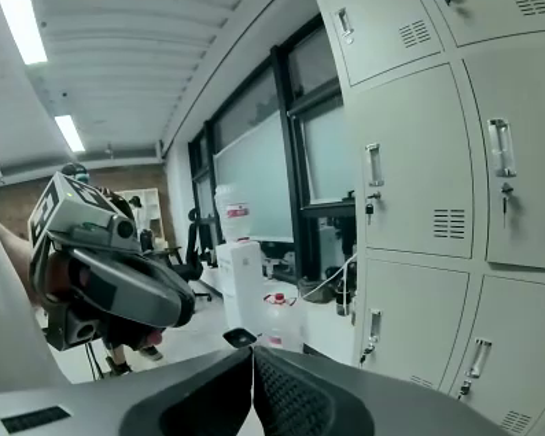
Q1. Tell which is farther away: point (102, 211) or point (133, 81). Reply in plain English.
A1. Point (133, 81) is more distant.

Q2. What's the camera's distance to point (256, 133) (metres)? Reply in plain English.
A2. 2.28 m from the camera.

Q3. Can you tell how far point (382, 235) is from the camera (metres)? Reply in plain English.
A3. It's 0.52 m away.

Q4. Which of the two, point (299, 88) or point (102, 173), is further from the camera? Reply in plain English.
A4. Point (102, 173) is more distant.

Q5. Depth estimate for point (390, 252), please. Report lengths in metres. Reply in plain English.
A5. The camera is 0.50 m from point (390, 252).

